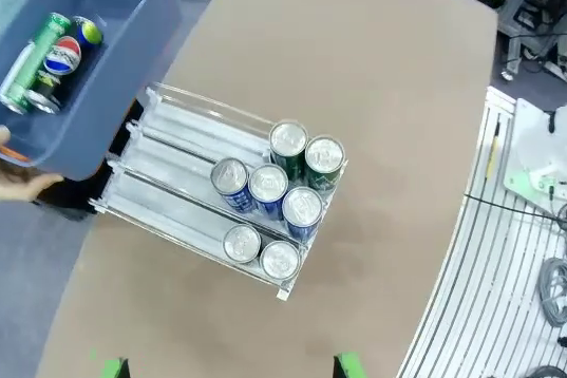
Were the photo reflected across its vertical midline, where would the green can at pixel (21,77) end up, left or right?
right
Suppose the picture is reflected across a vertical line. Would the dark can at pixel (288,136) then sit to the right or left of the green can at pixel (21,77)?
left
